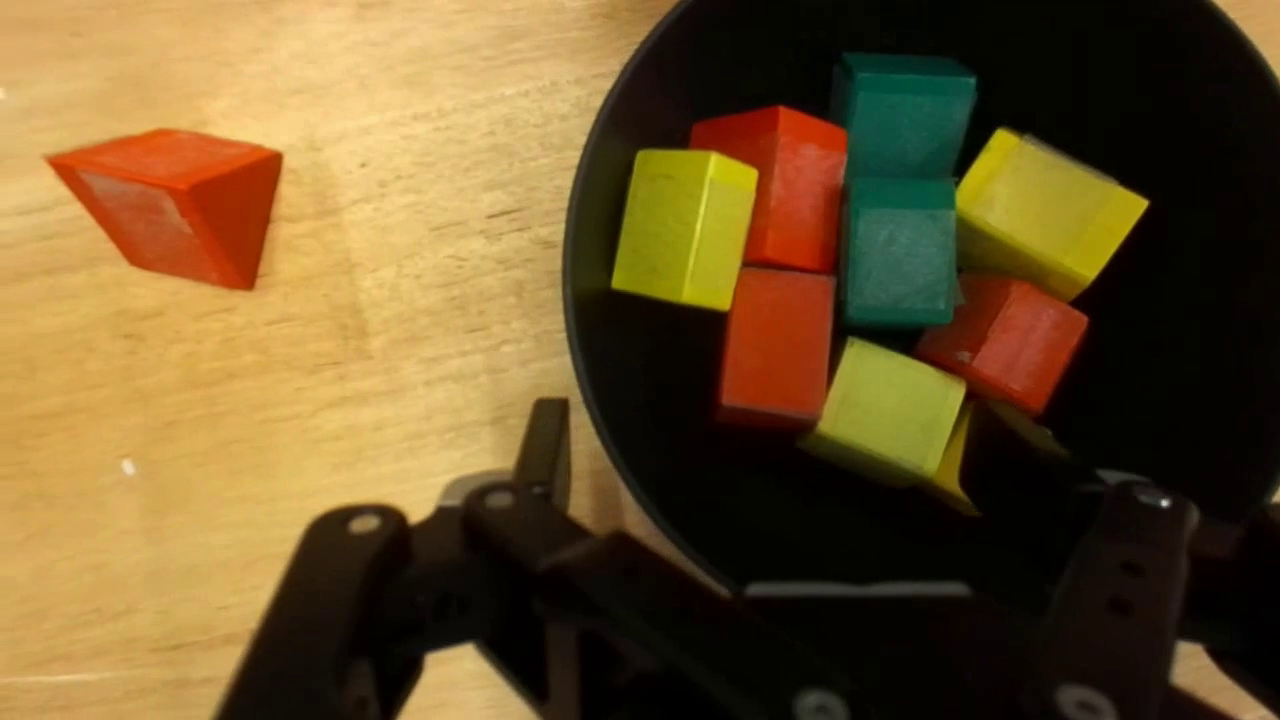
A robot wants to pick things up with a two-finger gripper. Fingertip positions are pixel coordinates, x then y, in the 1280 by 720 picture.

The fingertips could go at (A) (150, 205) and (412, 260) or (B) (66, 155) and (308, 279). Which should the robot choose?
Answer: B

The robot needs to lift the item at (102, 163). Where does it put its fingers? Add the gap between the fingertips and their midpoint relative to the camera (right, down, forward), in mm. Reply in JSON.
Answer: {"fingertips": [[110, 122], [271, 286]], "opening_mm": 72, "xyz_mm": [-139, -49, 225]}

